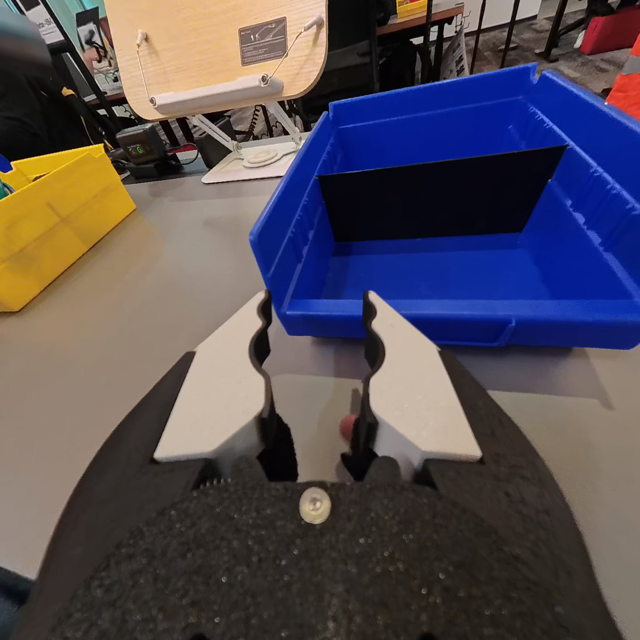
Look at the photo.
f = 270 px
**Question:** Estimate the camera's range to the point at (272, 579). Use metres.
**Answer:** 0.041 m

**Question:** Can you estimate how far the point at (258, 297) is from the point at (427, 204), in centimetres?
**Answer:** 20.8 cm

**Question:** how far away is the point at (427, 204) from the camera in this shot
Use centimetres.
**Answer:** 25.2 cm

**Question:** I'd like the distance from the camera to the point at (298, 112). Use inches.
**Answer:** 63.1 in

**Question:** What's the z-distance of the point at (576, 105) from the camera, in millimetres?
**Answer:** 198 mm

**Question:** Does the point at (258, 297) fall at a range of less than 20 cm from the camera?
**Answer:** yes

